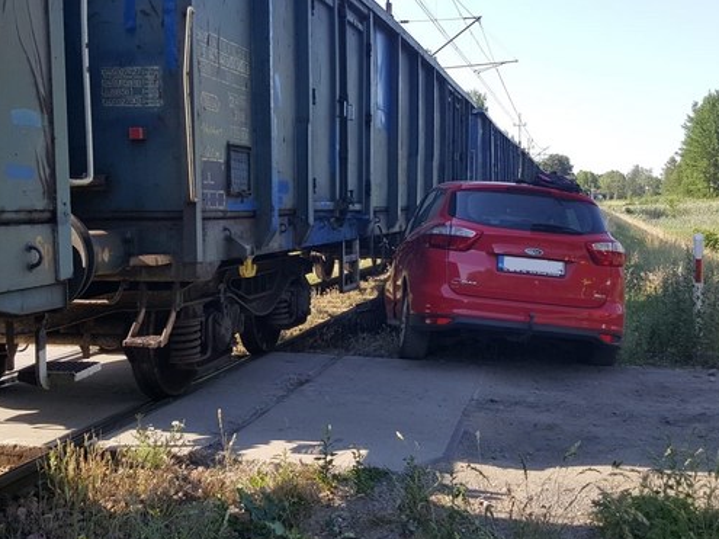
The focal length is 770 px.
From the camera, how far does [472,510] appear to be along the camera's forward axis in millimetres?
3830

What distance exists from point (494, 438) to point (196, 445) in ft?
6.20

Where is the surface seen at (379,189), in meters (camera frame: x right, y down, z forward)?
(0.27, -1.04, 10.02)

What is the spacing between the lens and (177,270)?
16.5 ft

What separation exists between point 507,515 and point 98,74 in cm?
370

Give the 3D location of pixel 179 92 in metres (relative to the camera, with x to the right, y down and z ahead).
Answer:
(-1.15, -1.13, 4.90)

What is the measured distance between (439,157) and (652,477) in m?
9.92

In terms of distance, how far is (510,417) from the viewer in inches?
216

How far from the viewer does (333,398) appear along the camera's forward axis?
19.4ft

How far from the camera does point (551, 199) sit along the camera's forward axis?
6.93m

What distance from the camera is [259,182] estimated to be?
593cm

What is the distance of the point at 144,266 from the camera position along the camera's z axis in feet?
16.6

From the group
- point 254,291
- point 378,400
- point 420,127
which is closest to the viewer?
point 378,400

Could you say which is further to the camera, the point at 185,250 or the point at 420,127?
the point at 420,127

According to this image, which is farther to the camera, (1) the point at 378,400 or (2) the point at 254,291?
(2) the point at 254,291

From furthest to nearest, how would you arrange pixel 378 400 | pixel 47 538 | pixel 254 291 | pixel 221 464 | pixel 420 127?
pixel 420 127, pixel 254 291, pixel 378 400, pixel 221 464, pixel 47 538

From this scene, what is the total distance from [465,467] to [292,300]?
377 centimetres

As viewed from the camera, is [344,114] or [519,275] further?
[344,114]

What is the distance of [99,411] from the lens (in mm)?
5633

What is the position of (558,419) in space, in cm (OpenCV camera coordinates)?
(142, 106, 547)

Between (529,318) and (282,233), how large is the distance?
222 centimetres

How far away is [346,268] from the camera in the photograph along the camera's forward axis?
29.8ft

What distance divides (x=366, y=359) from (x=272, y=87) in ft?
9.15
